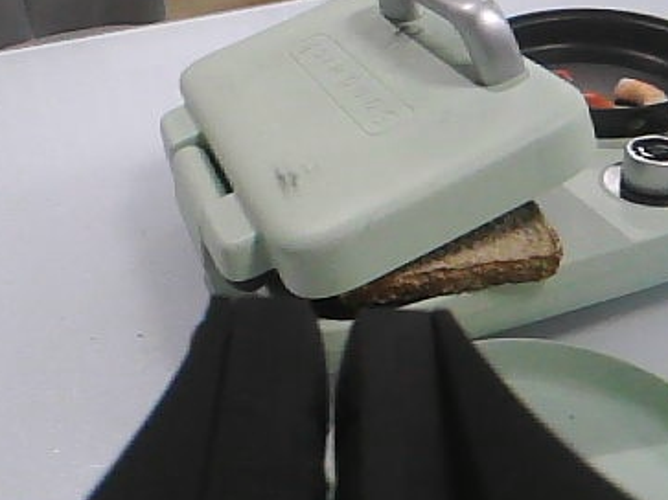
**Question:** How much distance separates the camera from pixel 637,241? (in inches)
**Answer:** 17.8 inches

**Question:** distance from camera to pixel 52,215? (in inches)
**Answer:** 24.1 inches

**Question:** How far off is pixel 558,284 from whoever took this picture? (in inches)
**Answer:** 17.5 inches

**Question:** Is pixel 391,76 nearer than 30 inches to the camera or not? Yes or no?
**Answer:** yes

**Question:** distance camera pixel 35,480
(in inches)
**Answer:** 16.8 inches

